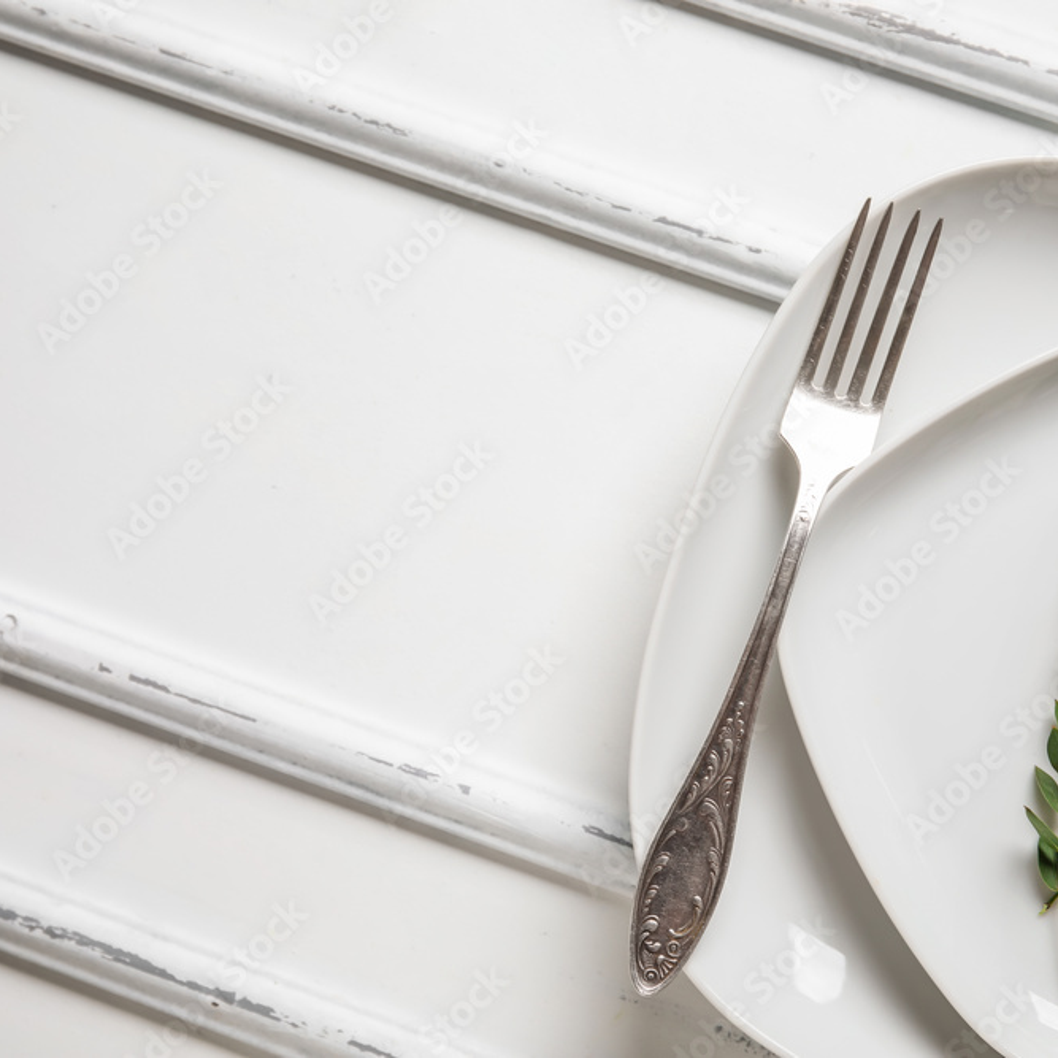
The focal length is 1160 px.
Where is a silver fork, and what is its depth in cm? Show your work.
Location: (820, 460)
Endpoints: (643, 993), (890, 207)
Apparent span = sqrt((890 - 643)^2 + (993 - 207)^2) = 824 px
Physical span ≈ 19.8 cm
Distance from the camera = focal length * physical span / apparent span = 1160 * 19.8 / 824 = 27.9 cm
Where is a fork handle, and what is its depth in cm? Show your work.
Location: (711, 795)
Endpoints: (644, 995), (811, 481)
Apparent span = sqrt((811 - 644)^2 + (995 - 481)^2) = 540 px
Physical span ≈ 13.0 cm
Distance from the camera = focal length * physical span / apparent span = 1160 * 13.0 / 540 = 27.9 cm
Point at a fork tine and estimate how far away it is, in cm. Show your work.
Location: (882, 311)
Endpoints: (851, 398), (919, 210)
Apparent span = sqrt((919 - 851)^2 + (398 - 210)^2) = 200 px
Physical span ≈ 4.9 cm
Distance from the camera = focal length * physical span / apparent span = 1160 * 4.9 / 200 = 28.4 cm
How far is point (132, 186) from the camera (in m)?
0.343
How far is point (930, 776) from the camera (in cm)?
30.0
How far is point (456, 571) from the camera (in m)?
0.334
